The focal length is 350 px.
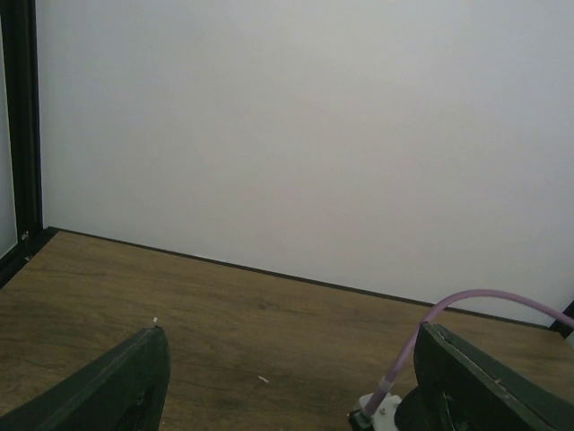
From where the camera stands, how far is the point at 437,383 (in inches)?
3.21

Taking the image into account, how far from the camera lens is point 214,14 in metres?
0.51

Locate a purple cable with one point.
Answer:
(435,311)

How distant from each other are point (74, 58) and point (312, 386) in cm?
59.8

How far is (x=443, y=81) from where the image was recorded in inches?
22.58

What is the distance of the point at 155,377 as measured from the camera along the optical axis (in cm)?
8.6

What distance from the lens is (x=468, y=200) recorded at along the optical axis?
0.69 meters

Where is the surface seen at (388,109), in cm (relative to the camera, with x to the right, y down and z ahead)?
(16.5, -18.4, 58.9)

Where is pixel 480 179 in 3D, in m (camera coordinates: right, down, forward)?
(0.362, -0.075, 0.666)

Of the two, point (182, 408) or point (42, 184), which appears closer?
point (182, 408)

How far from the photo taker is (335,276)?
2.463 feet

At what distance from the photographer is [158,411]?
3.43 inches

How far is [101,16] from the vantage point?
497 mm

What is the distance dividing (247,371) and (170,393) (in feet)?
0.35

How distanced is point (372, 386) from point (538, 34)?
608mm

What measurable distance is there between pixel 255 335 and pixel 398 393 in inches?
9.39

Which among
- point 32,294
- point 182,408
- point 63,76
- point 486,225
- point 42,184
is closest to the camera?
point 182,408

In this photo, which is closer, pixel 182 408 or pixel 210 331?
pixel 182 408
